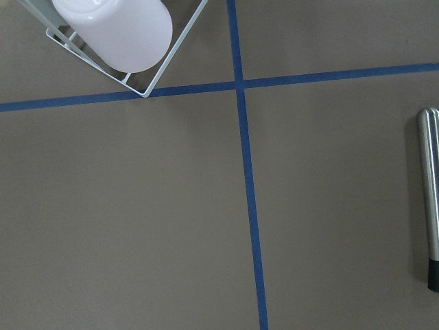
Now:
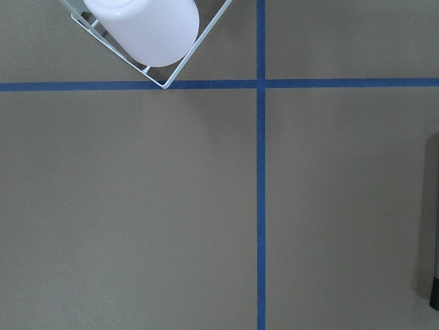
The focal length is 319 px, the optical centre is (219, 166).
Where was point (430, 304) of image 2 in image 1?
[429, 287]
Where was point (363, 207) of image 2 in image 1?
[351, 196]
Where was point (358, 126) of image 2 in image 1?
[338, 118]
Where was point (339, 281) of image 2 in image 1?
[336, 273]
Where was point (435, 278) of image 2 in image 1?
[430, 259]
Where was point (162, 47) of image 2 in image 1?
[138, 50]
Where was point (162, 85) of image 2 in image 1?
[143, 93]
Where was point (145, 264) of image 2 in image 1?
[139, 276]
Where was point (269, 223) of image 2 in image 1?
[261, 221]
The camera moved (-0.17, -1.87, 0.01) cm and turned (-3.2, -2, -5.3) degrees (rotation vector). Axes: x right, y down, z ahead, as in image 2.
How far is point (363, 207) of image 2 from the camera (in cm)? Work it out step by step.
Same point in image 1: (351, 196)
Lens distortion: small
With the camera's turn undone = (351, 196) rotated by (3.2, 2, 5.3) degrees = (361, 191)
Shift in y = 191 - 207 = -16 px
Pixels from centre = 191 - 166 = 25 px
Depth = (focal length * move down - pixels from centre * move ahead) / shift = (319 * (-1.87) - 25 * 0.01) / (-16) = (-596.53 - 0.25) / (-16) = -596.78 / (-16) = 37.3 cm
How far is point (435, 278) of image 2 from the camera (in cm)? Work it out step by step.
Same point in image 1: (430, 259)
Lens distortion: small
With the camera's turn undone = (430, 259) rotated by (3.2, 2, 5.3) degrees = (434, 262)
Shift in y = 262 - 278 = -16 px
Pixels from centre = 262 - 166 = 96 px
Depth = (focal length * move down - pixels from centre * move ahead) / shift = (319 * (-1.87) - 96 * 0.01) / (-16) = (-596.53 - 0.96) / (-16) = -597.49 / (-16) = 37.3 cm
